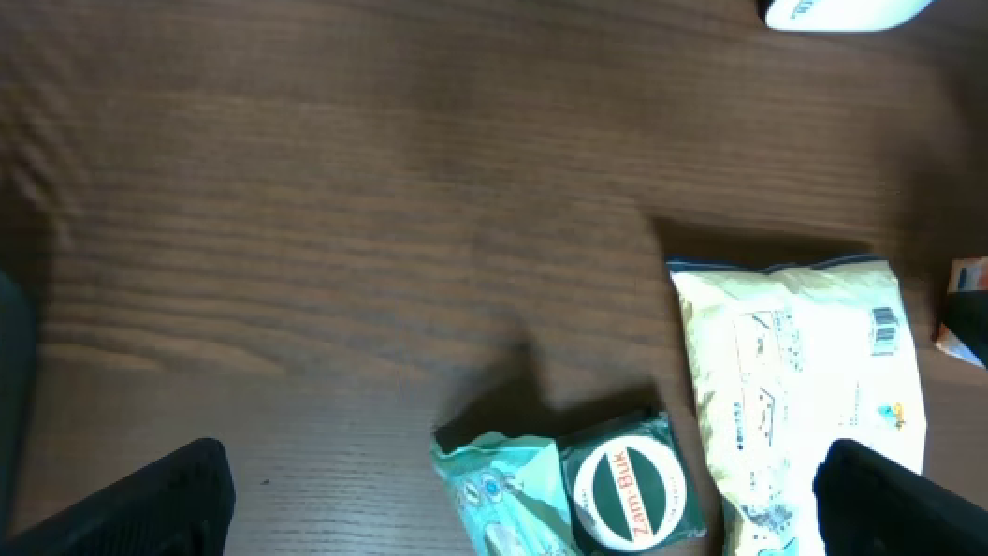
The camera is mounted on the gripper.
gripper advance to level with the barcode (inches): 7.2
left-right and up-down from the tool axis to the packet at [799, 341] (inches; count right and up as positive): 5.0, -3.2
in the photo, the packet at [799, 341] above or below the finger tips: above
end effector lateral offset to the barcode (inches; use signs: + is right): 7.0
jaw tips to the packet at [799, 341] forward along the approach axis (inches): 6.3
